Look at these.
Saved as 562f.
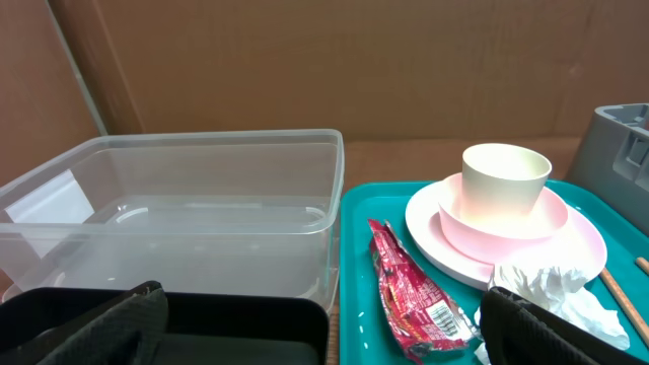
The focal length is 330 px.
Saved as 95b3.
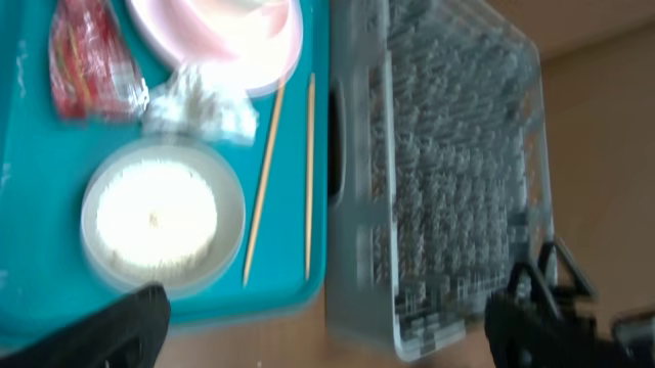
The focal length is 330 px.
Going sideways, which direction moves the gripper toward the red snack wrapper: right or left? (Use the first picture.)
right
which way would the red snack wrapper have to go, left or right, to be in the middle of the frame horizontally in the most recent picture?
right
